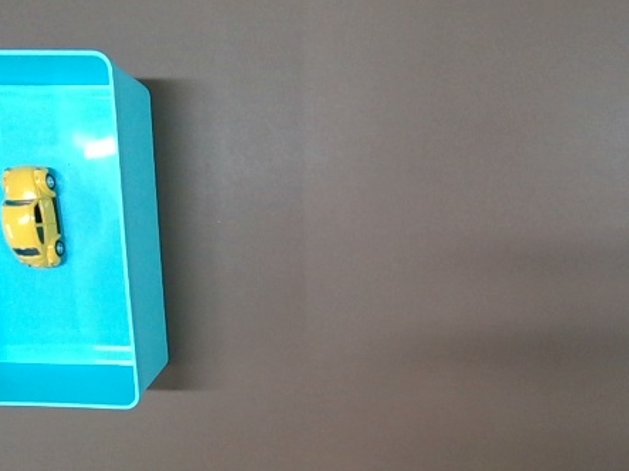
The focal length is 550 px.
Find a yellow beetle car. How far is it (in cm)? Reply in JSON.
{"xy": [31, 224], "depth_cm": 56.0}
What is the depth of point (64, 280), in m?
0.607
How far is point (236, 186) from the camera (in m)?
0.577
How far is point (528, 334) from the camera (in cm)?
60.7
